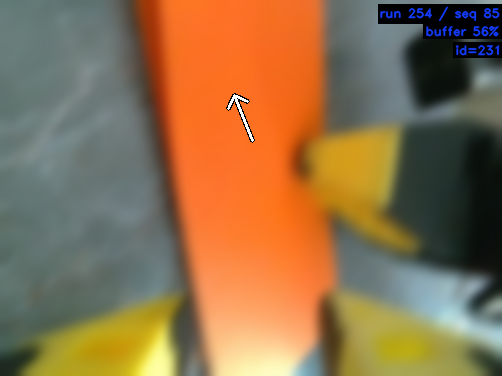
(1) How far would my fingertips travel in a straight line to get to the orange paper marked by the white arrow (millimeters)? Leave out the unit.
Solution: 70
